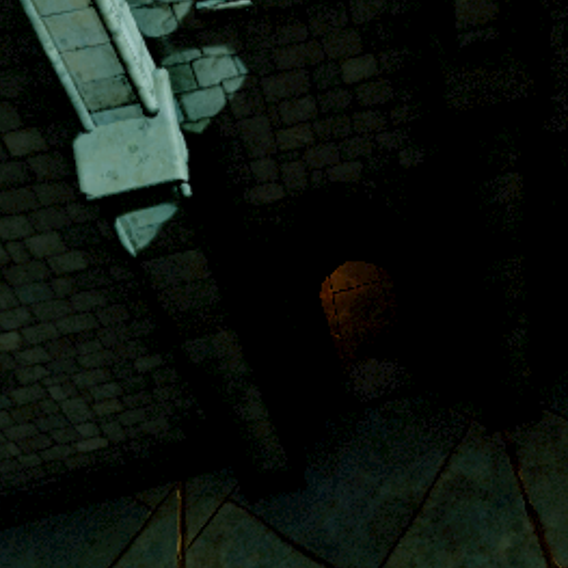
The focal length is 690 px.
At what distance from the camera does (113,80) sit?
5830 millimetres

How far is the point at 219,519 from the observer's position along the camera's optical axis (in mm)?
9825

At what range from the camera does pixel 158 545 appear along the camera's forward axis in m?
9.85

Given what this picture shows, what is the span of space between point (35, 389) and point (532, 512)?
6.11 metres

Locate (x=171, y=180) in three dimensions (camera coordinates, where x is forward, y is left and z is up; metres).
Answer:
(6.10, 0.91, 0.93)

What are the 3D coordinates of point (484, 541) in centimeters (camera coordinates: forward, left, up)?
(870, -248, -300)

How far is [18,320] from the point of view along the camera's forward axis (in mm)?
8338

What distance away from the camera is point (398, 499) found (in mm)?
9297

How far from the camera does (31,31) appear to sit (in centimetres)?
543

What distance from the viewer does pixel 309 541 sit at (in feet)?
30.6

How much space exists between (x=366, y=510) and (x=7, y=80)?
6475 millimetres

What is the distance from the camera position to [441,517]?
9.01 meters

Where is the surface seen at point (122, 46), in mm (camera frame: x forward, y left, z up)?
(5556, 1251, 1911)

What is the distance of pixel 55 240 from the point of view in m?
7.60

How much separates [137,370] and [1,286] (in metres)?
1.92
